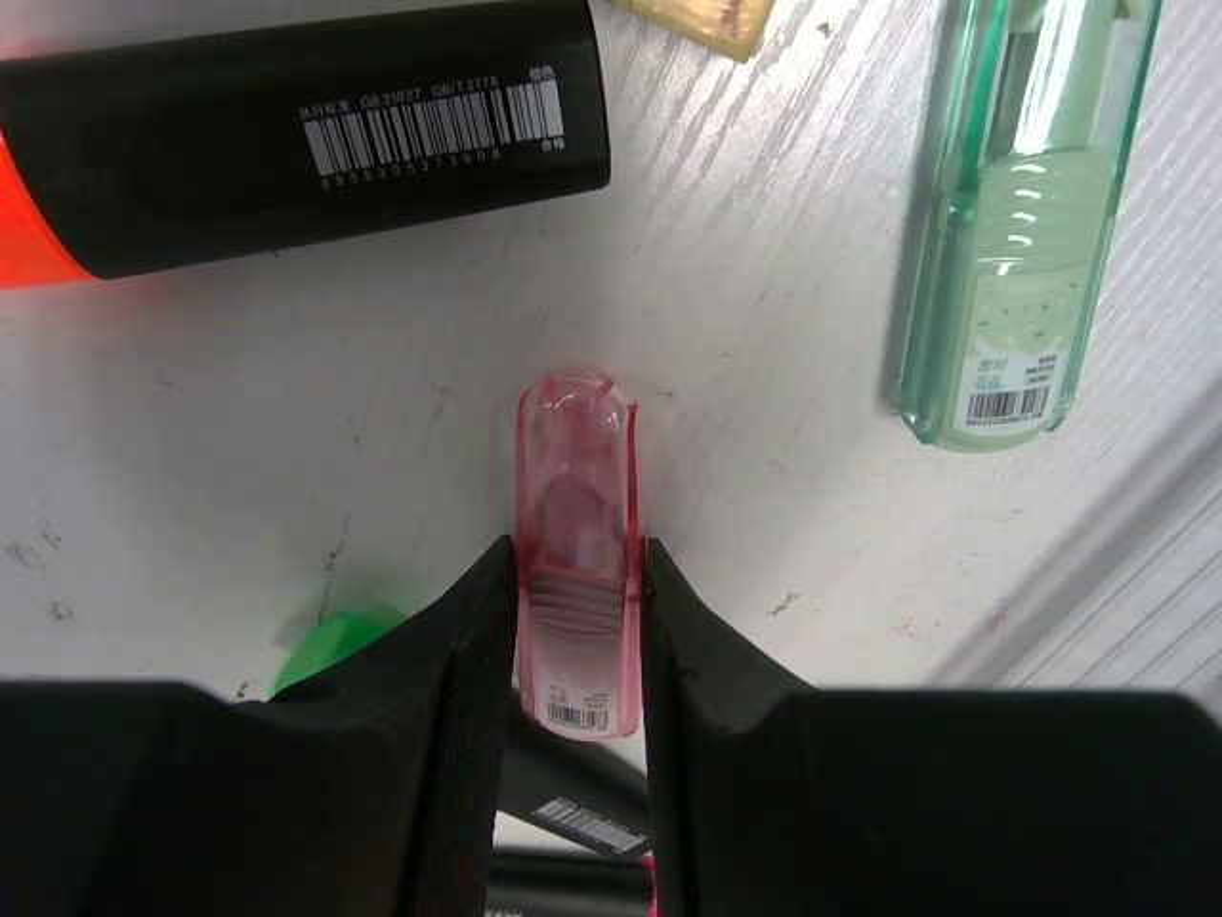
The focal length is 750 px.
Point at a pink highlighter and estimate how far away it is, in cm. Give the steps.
Pixel: (579, 495)
Opposite edges: (518, 554), (642, 554)
Size in the image = 642 - 518 = 124 px
Real size ≈ 2.3 cm
Depth = focal length × real size / size in the image = 750 × 2.3 / 124 = 13.9 cm
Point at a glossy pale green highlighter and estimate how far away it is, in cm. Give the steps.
Pixel: (1051, 71)
Opposite edges: (935, 200), (1109, 236)
Size in the image = √((1109 - 935)² + (236 - 200)²) = 178 px
Real size ≈ 2.5 cm
Depth = focal length × real size / size in the image = 750 × 2.5 / 178 = 10.5 cm
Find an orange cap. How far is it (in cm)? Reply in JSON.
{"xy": [35, 258], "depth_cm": 9.9}
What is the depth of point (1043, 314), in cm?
11.3
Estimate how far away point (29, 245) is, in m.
0.097
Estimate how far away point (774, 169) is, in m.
0.112
